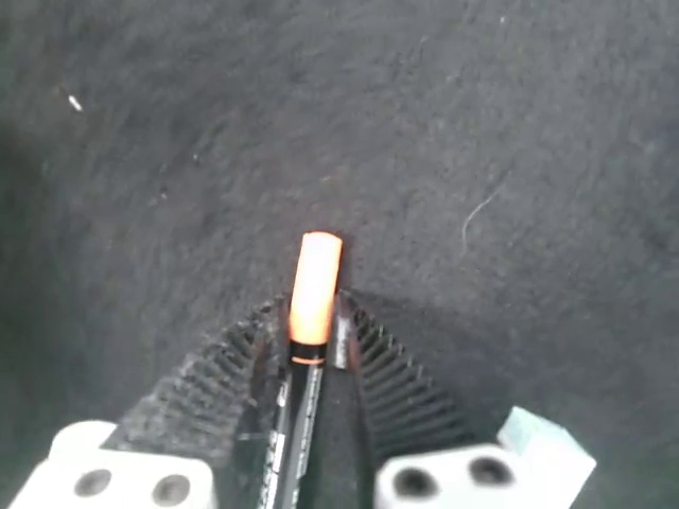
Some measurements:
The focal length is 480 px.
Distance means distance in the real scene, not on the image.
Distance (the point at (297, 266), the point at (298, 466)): 5.0 centimeters
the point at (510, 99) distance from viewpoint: 10.9 centimeters
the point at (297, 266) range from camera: 11.9 centimeters
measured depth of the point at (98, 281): 11.9 centimeters
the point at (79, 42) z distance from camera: 10.9 centimeters
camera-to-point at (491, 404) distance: 12.3 centimeters
